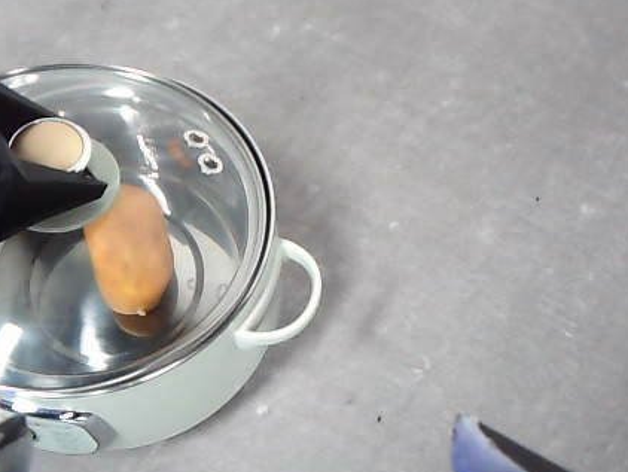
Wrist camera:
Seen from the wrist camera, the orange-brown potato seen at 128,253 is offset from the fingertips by 2.9 in to the left.
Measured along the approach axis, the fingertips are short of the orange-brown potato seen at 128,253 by 11.9 in.
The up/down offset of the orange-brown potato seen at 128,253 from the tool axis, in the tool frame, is 2.2 in down.
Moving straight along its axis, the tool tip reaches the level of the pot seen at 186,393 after 9.7 in.
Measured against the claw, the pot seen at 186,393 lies left.
